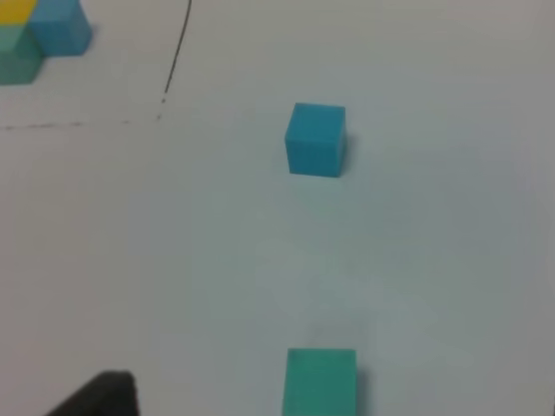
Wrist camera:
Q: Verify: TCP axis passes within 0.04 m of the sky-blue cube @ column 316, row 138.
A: yes
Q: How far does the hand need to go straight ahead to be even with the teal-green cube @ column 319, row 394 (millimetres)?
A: That'd be 159 mm.
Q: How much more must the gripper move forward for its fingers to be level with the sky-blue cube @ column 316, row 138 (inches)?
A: About 12.7 in.
